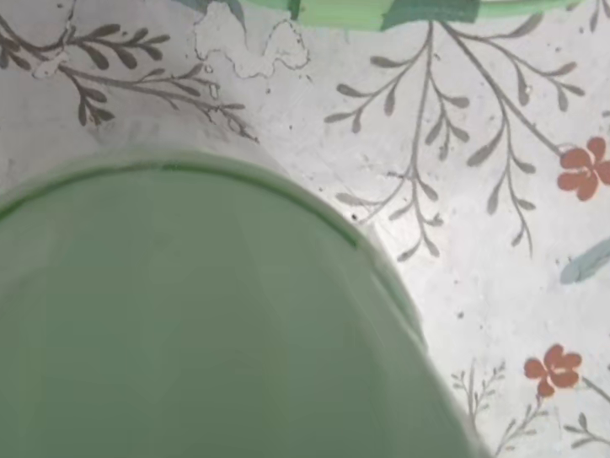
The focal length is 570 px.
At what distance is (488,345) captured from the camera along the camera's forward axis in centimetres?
19.7

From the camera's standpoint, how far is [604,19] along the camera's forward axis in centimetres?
17.0

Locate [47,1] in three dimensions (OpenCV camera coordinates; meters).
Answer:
(-0.063, -0.053, 0.126)

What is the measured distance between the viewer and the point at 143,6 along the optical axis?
0.437ft

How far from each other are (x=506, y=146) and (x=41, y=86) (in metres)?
0.129

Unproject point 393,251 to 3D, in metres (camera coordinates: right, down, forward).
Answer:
(0.023, 0.006, 0.177)

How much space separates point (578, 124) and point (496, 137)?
2.3 cm

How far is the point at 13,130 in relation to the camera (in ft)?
0.438

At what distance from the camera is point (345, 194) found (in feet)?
0.546

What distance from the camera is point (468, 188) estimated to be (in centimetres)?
17.7

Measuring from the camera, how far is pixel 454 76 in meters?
0.164

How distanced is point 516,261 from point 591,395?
0.183ft

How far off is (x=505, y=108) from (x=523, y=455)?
112mm

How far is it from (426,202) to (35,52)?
115mm

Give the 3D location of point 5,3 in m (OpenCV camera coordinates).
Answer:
(-0.073, -0.052, 0.123)

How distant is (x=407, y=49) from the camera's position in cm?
15.7

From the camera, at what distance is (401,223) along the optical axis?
0.573 ft
